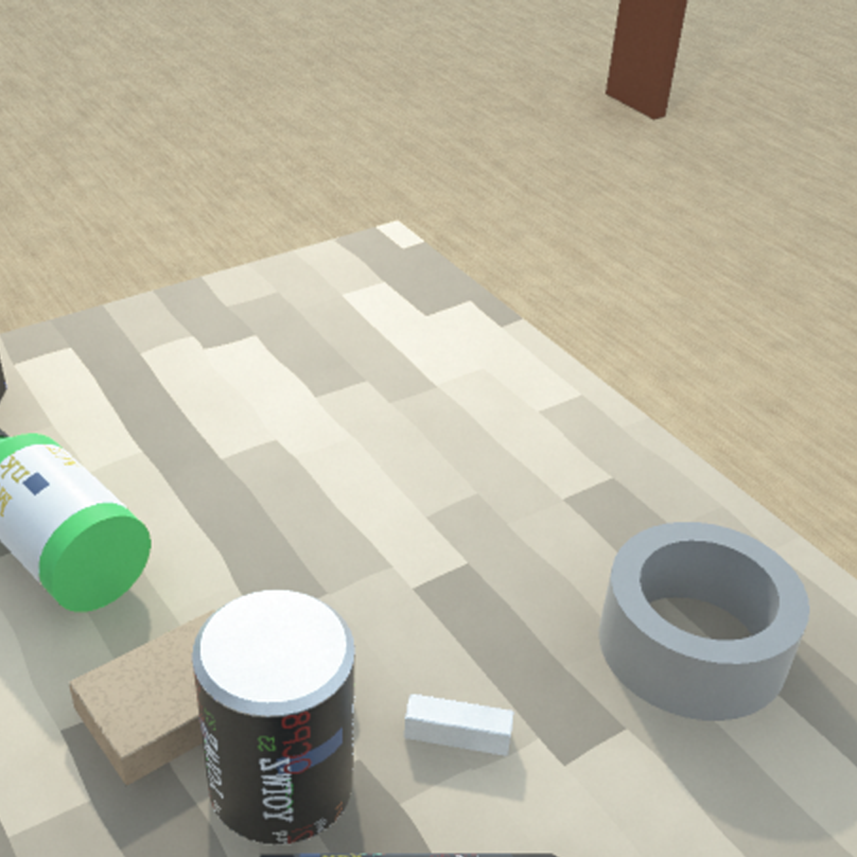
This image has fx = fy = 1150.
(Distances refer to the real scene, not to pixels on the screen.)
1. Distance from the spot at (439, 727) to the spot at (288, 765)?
Roughly 11.1 centimeters.
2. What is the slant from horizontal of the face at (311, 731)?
Roughly 90°.
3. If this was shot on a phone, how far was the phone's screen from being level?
Roughly 52°.
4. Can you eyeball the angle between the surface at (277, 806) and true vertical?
Roughly 0°.
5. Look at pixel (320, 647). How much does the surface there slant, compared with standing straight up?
Roughly 90°.
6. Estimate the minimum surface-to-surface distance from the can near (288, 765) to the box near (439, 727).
Roughly 3.3 centimeters.
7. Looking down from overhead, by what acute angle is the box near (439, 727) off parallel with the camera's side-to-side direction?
Roughly 9°.
